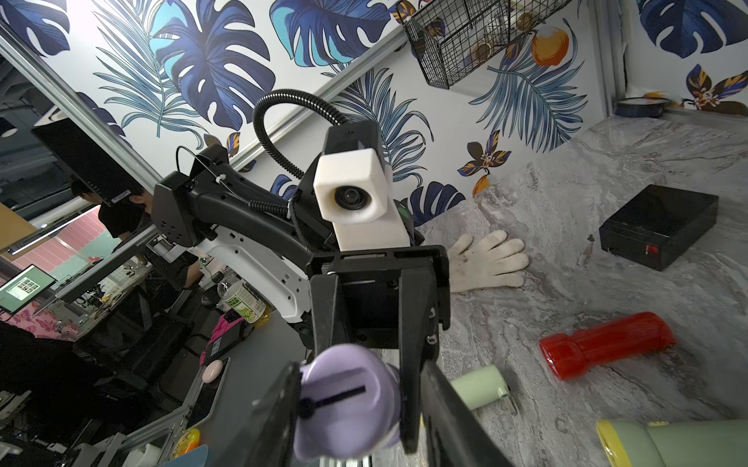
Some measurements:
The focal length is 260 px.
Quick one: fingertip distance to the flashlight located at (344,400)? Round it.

1 cm

